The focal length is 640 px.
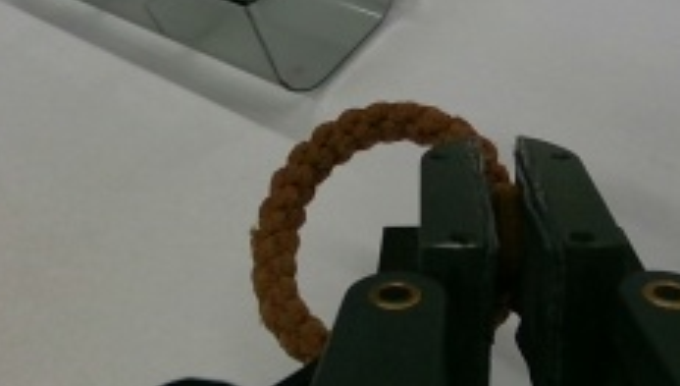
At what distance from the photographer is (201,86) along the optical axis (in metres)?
0.231

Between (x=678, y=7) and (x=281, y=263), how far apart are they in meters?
0.171

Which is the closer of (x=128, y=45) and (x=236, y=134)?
(x=236, y=134)

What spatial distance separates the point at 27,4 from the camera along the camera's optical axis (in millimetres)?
294

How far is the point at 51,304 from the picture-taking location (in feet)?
0.628

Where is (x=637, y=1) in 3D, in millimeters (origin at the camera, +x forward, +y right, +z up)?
(202, 101, 65)

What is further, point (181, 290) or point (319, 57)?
point (319, 57)

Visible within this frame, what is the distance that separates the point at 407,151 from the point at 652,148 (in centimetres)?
7.0

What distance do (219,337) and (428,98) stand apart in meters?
0.093

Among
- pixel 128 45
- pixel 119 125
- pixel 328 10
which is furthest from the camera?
pixel 128 45

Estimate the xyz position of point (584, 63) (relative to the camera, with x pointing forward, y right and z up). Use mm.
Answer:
(192, 78, 41)

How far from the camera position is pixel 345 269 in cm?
17.2

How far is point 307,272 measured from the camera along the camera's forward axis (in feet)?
0.574

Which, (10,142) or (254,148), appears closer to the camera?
(254,148)

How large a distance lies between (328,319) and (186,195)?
0.065m

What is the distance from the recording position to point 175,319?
0.178 metres

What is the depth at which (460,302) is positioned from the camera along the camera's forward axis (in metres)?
0.076

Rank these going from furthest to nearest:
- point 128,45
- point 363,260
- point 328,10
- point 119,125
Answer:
point 128,45
point 119,125
point 328,10
point 363,260

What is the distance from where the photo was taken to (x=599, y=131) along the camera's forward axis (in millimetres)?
176

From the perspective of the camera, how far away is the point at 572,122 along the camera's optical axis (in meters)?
0.180

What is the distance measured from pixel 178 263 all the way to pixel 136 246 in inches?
0.62

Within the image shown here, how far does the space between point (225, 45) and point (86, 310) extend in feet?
0.286

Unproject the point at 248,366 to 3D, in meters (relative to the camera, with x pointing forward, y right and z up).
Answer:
(0.164, -0.021, -0.042)
